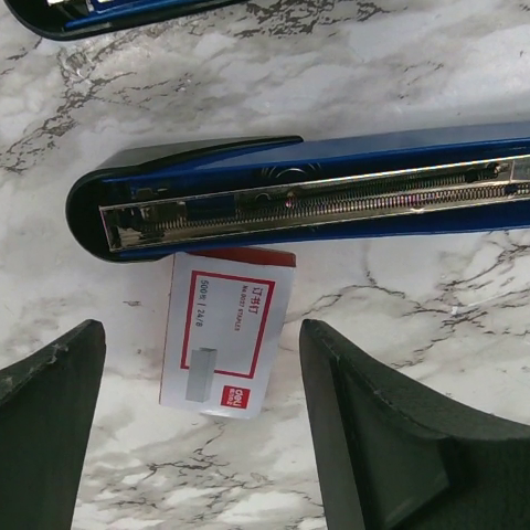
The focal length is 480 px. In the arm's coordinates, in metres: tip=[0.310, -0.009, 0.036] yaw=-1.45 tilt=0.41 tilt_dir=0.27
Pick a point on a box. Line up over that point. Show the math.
Box: at (231, 284)
Going straight down, the gripper lands at: (205, 320)
Gap right in the image ~ 0.008 m
Gap up in the image ~ 0.013 m
Image right, in the arm's axes = (cos(yaw), sin(yaw)) = (cos(-1.45), sin(-1.45)) = (0.121, -0.993)
Image up, in the arm's axes = (-sin(yaw), cos(yaw)) = (0.993, 0.121)
Move = gap right * image right + gap up * image up = 0.008 * (0.121, -0.993) + 0.013 * (0.993, 0.121) = (0.014, -0.006) m
Target = tip + move = (0.310, -0.009) + (0.014, -0.006) = (0.324, -0.015) m
Length of the move = sqrt(0.014**2 + (-0.006)**2) = 0.015 m
Lined up before the move (within 0.02 m)? 0.015 < 0.02, so yes
